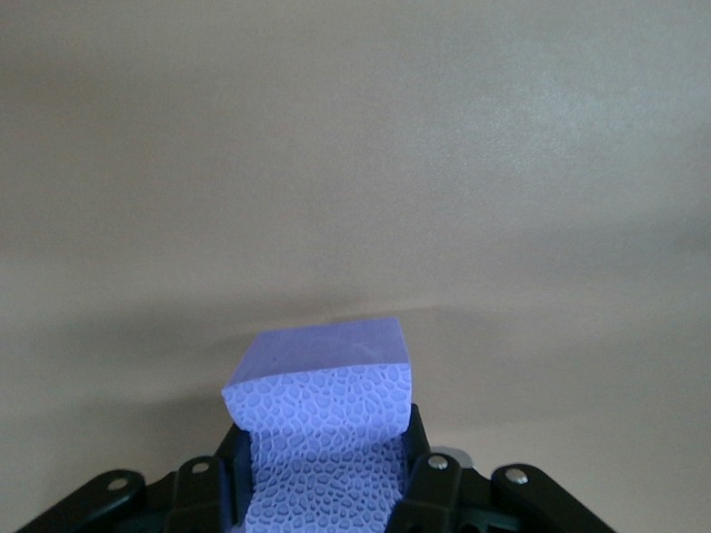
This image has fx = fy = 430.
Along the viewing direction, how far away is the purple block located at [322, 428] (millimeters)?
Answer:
131 millimeters.
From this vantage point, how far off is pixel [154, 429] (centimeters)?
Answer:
24.3 centimeters.
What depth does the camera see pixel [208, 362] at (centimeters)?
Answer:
23.8 centimeters.
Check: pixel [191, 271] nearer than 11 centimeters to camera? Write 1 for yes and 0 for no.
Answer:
0
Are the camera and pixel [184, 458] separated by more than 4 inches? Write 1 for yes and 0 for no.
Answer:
1
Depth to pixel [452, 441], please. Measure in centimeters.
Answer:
24.2 centimeters.
